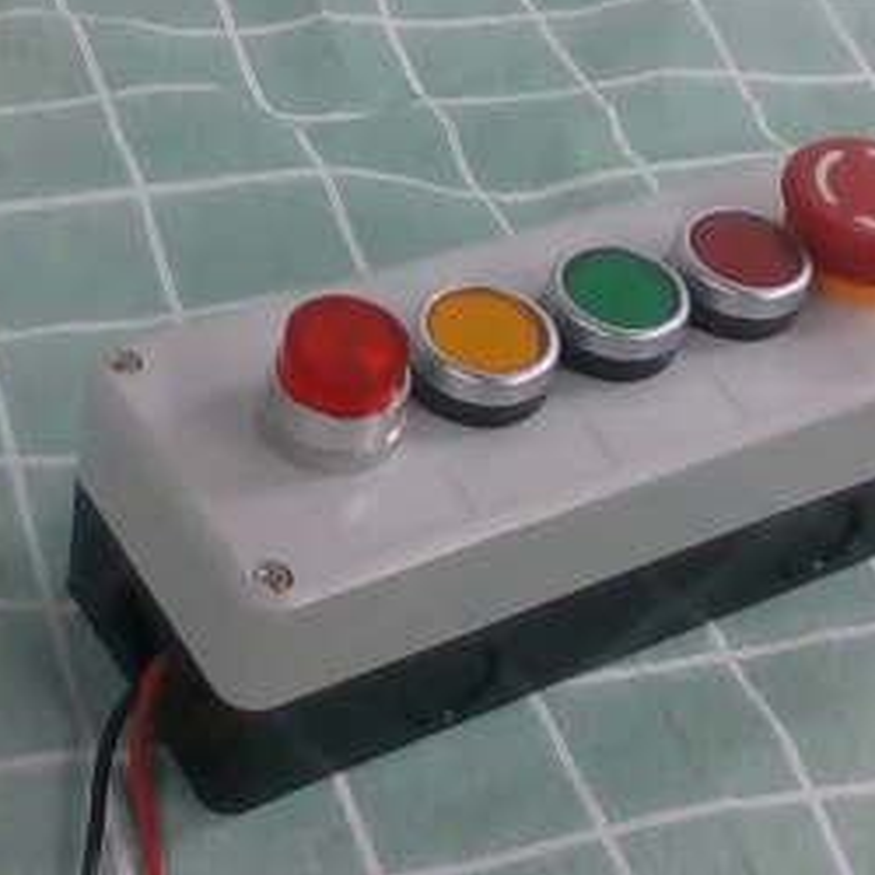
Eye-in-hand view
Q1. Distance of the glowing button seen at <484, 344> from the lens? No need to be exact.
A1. 40cm

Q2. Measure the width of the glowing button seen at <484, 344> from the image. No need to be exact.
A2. 3cm

